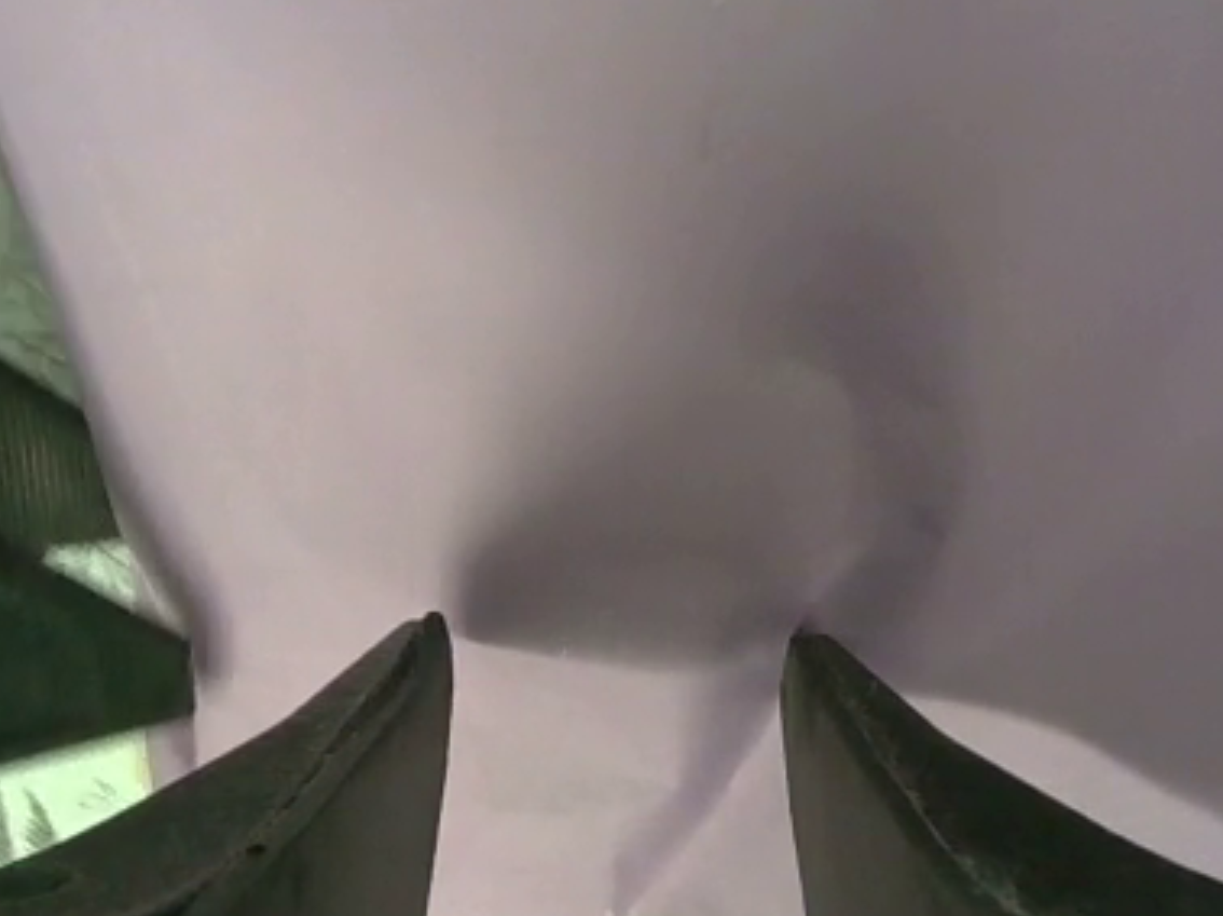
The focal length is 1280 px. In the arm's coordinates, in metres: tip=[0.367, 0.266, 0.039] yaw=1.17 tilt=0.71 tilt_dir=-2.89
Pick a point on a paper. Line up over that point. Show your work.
Paper: at (1004, 205)
Where the gripper would land: (671, 608)
Offset right in the picture ≈ 0.036 m
Offset up in the picture ≈ 0.052 m
Picture right, in the arm's axes = (cos(yaw), sin(yaw)) = (cos(1.17), sin(1.17)) = (0.390, 0.921)
Picture up, in the arm's axes = (-sin(yaw), cos(yaw)) = (-0.921, 0.390)
Move = offset right × picture right + offset up × picture up = 0.036 × (0.390, 0.921) + 0.052 × (-0.921, 0.390) = (-0.034, 0.053) m
Target = tip + move = (0.367, 0.266) + (-0.034, 0.053) = (0.333, 0.319) m
Length of the move = √((-0.034)² + 0.053²) = 0.063 m
Lined up before the move (within 0.02 m)? 0.063 ≥ 0.02, so no
